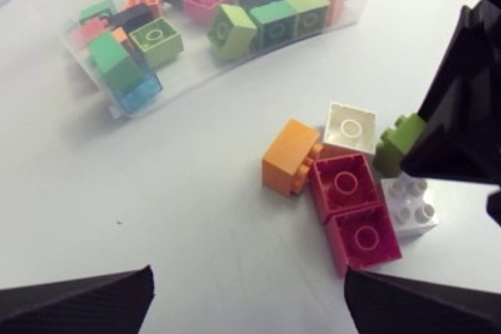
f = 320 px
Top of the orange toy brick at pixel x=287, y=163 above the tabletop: 3.2 centimeters
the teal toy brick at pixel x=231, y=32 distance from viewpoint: 19.6 centimeters
